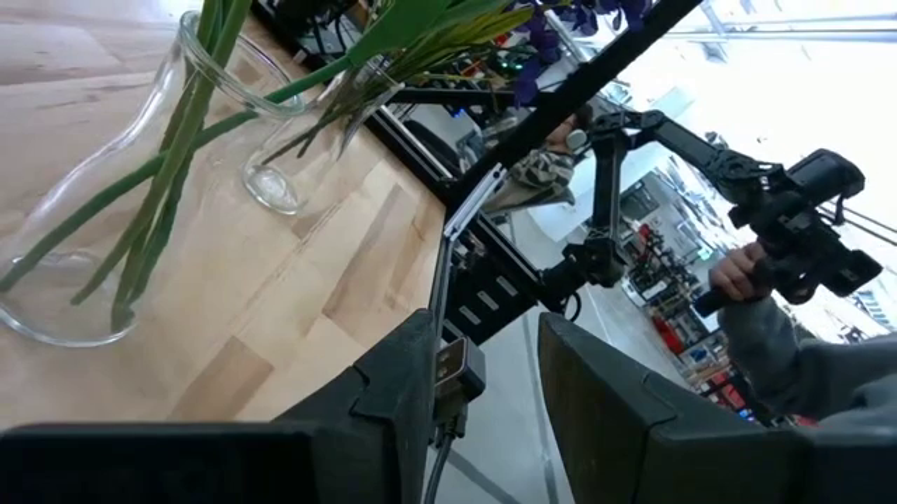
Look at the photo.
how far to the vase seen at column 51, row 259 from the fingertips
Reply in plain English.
Close to 182mm.

